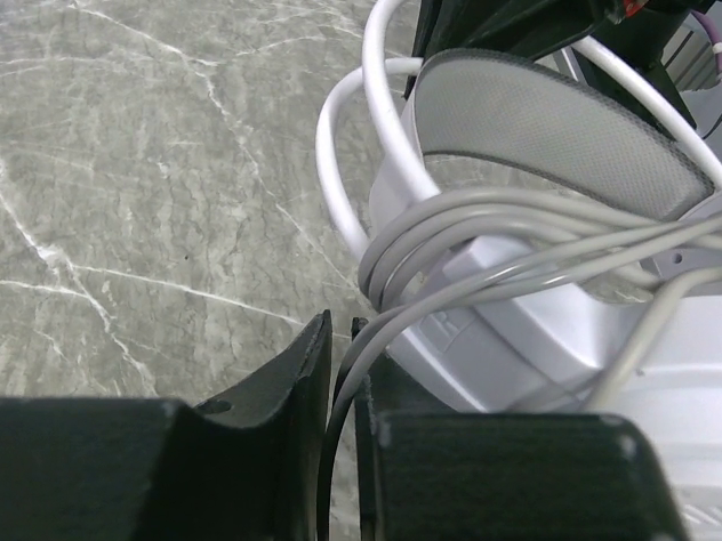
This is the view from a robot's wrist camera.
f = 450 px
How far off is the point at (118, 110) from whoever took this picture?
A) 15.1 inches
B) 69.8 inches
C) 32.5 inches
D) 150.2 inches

A)

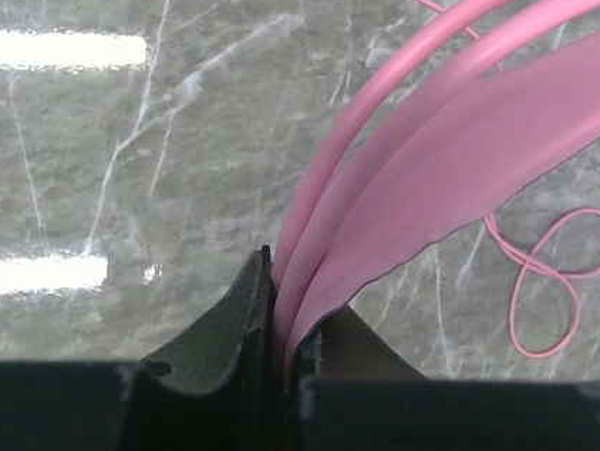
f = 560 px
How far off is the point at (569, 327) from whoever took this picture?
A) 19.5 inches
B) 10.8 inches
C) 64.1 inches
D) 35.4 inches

A)

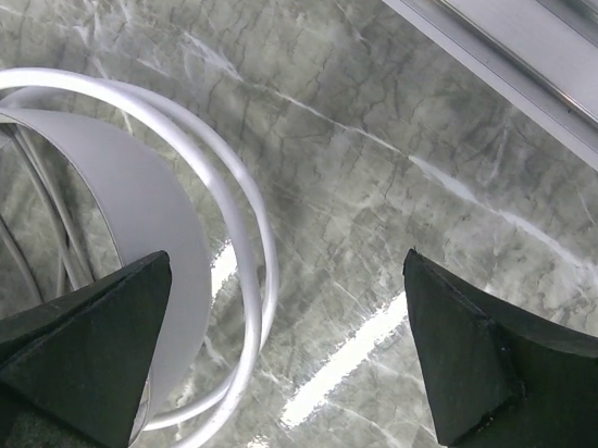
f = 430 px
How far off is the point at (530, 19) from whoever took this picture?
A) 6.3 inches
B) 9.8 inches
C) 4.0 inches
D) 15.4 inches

A)

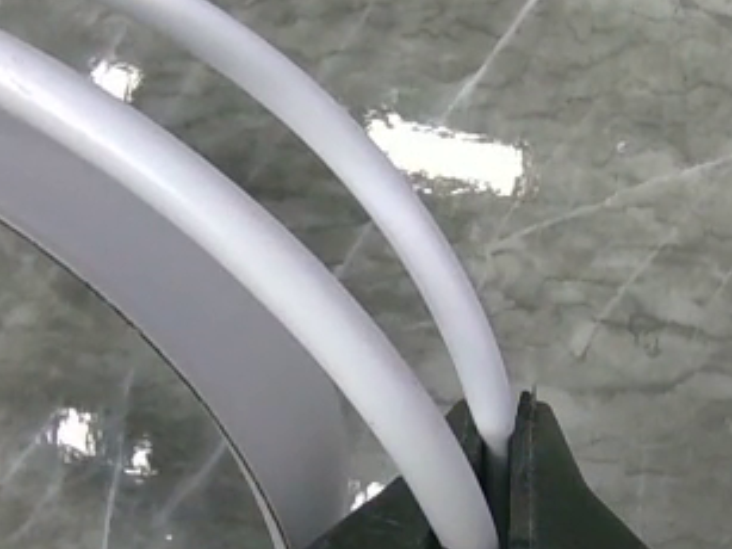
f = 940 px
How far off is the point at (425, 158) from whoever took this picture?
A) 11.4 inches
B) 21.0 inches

A)

